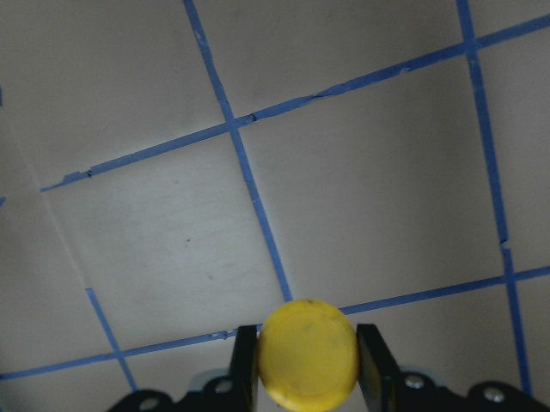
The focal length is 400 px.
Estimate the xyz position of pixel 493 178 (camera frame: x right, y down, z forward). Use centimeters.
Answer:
(21.6, -2.8, 39.8)

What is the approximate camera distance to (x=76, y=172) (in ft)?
1.524

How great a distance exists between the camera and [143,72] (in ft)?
1.369

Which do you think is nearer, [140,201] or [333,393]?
[333,393]

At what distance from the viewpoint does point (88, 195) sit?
18.56 inches

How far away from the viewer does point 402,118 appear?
0.394 meters

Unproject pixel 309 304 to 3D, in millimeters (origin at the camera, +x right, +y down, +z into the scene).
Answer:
(13, 37, 152)

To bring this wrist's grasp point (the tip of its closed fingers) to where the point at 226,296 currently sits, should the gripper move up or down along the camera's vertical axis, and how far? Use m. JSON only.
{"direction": "down", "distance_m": 0.052}

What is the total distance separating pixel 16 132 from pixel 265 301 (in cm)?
35.0

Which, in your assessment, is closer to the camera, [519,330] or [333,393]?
[333,393]

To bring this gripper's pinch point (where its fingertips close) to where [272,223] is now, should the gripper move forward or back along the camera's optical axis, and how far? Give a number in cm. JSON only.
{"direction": "forward", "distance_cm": 28.7}

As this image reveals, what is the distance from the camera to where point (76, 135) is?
450 mm

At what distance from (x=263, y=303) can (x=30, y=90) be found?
1.175 feet

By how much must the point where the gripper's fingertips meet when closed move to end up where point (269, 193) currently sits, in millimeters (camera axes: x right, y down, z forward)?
(-20, -71, 277)

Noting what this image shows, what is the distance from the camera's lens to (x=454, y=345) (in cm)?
46.1

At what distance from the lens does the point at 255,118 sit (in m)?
0.415

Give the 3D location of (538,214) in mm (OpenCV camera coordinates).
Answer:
(264, 8, 402)

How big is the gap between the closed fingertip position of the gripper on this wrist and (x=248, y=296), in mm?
328

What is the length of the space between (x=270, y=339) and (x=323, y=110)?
11.78 inches

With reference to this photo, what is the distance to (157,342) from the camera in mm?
523

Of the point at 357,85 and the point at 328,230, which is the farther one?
the point at 328,230

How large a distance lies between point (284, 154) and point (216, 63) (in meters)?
0.115

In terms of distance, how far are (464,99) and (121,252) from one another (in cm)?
41.5

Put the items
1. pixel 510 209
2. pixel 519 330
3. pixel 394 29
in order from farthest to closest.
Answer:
pixel 519 330 > pixel 510 209 > pixel 394 29

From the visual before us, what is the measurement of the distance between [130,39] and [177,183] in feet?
0.509

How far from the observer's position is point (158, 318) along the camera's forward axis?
0.510 m

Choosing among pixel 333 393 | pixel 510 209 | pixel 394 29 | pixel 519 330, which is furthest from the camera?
pixel 519 330
